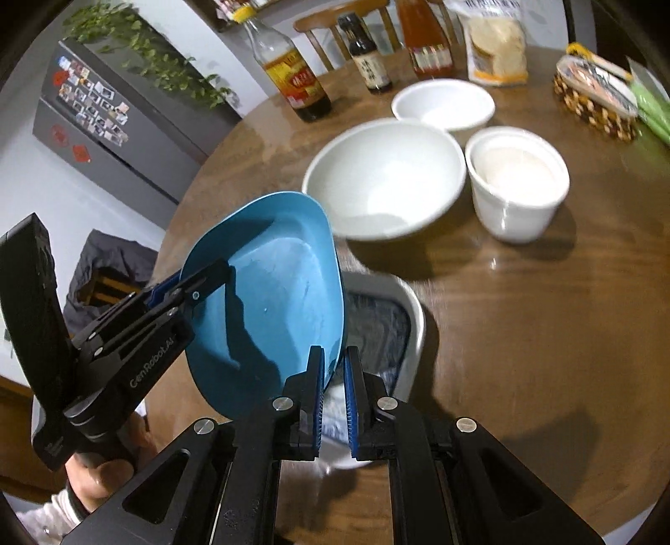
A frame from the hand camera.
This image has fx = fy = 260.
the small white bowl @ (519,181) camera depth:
17.2cm
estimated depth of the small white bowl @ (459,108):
22.6cm
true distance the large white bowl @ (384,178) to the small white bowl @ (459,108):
14.7cm
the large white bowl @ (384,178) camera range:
23.7cm
